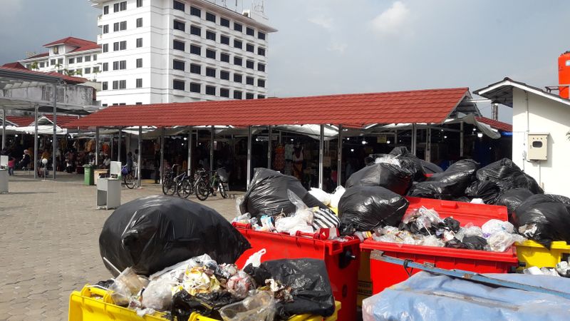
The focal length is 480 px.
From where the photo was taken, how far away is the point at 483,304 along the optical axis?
236cm

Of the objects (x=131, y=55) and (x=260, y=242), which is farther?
(x=131, y=55)

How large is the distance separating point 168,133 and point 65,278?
1402cm

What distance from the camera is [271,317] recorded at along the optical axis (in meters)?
2.52

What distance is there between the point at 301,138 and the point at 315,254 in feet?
48.2

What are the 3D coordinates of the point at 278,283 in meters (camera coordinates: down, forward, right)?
(0.74, 2.88, -0.04)

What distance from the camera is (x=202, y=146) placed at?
2105 cm

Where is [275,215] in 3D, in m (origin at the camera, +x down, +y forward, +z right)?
(0.65, 5.64, -0.11)

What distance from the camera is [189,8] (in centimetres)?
6512

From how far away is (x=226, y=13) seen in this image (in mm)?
68938

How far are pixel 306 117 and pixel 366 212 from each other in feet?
32.4

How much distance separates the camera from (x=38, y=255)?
24.1 ft

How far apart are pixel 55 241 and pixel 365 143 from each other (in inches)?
451

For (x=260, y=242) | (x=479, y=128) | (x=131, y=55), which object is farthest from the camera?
(x=131, y=55)

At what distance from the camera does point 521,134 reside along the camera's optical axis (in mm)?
11805

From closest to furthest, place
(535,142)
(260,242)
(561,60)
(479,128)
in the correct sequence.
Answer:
(260,242), (535,142), (479,128), (561,60)

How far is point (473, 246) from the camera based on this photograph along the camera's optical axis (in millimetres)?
4371

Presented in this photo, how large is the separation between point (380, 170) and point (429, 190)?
0.92 m

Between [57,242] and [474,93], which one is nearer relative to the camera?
[57,242]

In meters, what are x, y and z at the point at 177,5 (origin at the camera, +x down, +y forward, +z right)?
(-20.55, 63.12, -14.32)

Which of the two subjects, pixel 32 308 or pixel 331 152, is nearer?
pixel 32 308

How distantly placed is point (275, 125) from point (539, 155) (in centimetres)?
757

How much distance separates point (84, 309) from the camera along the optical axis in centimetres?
300
